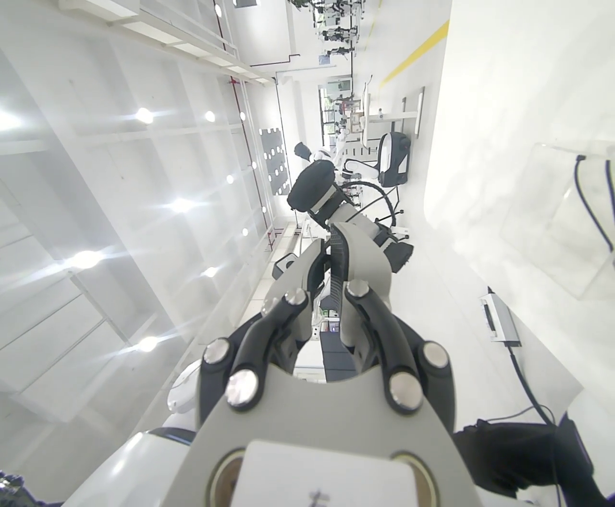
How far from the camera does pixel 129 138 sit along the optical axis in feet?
12.243

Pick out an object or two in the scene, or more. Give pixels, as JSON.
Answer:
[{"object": "clear plastic sheet", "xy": [542, 226]}]

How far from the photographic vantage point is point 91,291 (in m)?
3.275

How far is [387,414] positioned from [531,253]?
0.271 meters

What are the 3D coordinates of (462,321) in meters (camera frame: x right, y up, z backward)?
(1.018, -0.631, -1.587)

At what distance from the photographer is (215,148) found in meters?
5.352

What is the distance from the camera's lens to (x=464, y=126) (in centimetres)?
35.1

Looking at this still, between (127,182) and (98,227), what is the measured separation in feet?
2.849

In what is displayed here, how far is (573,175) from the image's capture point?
0.186m

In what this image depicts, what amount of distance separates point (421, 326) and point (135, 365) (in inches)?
186.58

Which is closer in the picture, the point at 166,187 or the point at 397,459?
the point at 397,459

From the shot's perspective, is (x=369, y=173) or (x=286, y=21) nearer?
(x=369, y=173)

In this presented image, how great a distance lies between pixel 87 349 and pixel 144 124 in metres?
3.865

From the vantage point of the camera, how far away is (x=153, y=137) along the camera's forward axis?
4.011 metres

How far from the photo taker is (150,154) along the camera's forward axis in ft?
13.176

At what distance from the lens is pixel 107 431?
3.296 m

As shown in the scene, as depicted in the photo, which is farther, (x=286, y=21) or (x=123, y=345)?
(x=286, y=21)

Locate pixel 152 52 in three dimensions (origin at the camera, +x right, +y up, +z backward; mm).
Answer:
(-3270, 3490, -4026)
